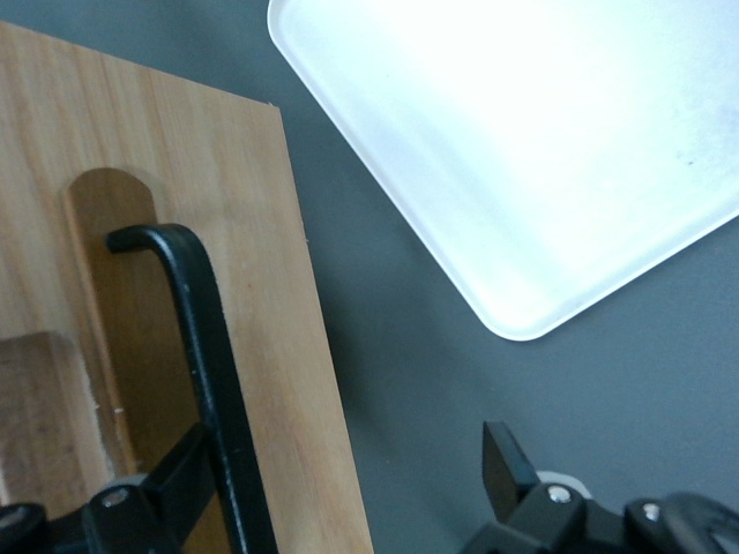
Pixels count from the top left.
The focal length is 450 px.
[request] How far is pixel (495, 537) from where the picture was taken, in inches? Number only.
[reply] 3.0
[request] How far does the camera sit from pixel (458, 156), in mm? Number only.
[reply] 358
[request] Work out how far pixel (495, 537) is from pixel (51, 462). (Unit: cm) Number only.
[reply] 12.6
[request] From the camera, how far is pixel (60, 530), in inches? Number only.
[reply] 3.8
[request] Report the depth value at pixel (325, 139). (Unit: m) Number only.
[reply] 0.416
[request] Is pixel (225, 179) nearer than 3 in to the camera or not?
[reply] no
